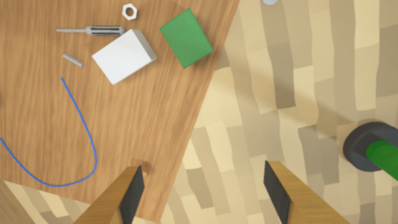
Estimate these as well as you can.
Operator: Please find the distance between the block at [187, 38] and the gripper's fingertips.
Robot: 17.5 cm
Operator: Where does the cylinder sit, left or right, with respect to the gripper?
Robot: left
Operator: Tell the distance of the fingers tips to the screwdriver at [98, 30].
Robot: 27.6 cm
